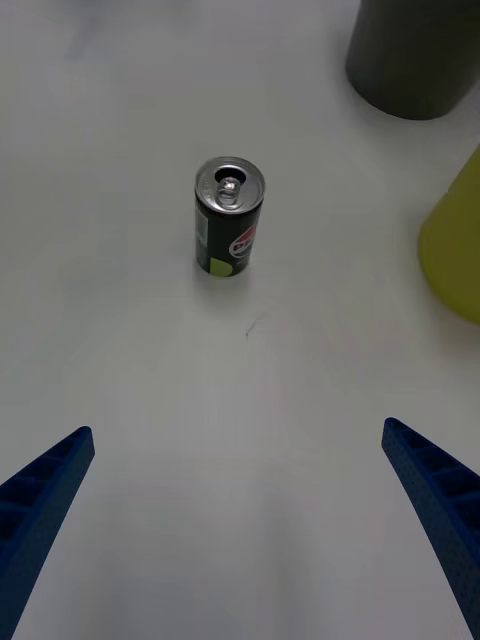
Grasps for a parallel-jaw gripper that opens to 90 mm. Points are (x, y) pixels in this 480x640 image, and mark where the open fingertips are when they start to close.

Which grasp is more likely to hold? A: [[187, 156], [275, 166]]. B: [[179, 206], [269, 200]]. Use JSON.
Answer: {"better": "B", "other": "misses"}

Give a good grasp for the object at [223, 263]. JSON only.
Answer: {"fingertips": [[180, 200], [272, 216]]}

